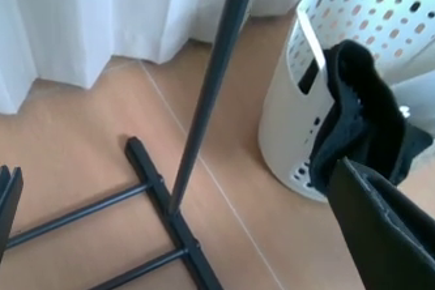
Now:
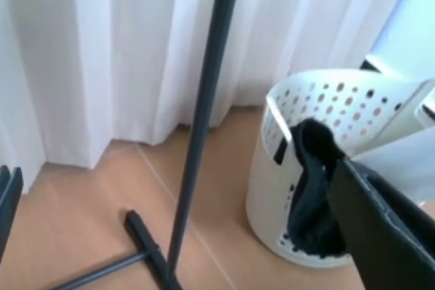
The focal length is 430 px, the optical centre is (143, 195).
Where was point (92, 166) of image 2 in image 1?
[88, 86]
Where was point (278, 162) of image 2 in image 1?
[304, 91]
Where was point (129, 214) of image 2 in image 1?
[131, 141]
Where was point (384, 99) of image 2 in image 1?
[431, 14]
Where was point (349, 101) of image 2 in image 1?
[388, 14]
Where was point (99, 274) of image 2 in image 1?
[98, 208]
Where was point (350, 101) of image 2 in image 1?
[390, 14]
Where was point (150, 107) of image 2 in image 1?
[157, 17]
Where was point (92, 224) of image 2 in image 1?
[90, 151]
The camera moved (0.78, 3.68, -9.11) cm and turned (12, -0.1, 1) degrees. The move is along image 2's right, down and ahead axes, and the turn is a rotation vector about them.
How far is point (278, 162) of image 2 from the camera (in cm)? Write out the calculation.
In image 1: (304, 91)
Lens distortion: small
Without the rotation = (304, 91) rotated by (-12, 0.1, -1) degrees = (299, 180)
Parallax in x = 299 - 278 = 21 px
Pixels from centre = 299 - 143 = 156 px
Depth = (focal length · move right - pixels from centre · move ahead) / parallax = (430 · 0.78 - 156 · (-9.11)) / 21 = (335.4 - (-1421.16)) / 21 = 1756.56 / 21 = 83.6 cm
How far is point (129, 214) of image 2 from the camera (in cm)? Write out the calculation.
In image 1: (131, 141)
Lens distortion: small
Without the rotation = (131, 141) rotated by (-12, 0.1, -1) degrees = (132, 232)
Parallax in y = 232 - 214 = 18 px
Pixels from centre = 232 - 195 = 37 px
Depth = (focal length · move down - pixels from centre · move ahead) / parallax = (430 · 3.68 - 37 · (-9.11)) / 18 = (1582.4 - (-337.07)) / 18 = 1919.47 / 18 = 106.6 cm
